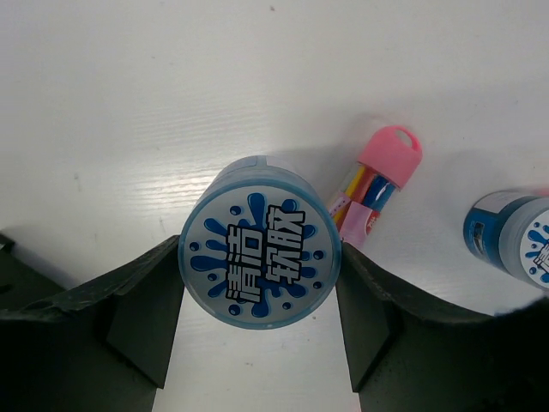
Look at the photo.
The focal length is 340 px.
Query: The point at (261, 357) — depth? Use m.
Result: 0.317
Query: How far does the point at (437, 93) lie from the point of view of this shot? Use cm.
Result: 27.7
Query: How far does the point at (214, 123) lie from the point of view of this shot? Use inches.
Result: 11.4
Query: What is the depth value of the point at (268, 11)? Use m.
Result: 0.275
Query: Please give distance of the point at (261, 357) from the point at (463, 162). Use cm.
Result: 25.1
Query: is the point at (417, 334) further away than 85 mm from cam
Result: no
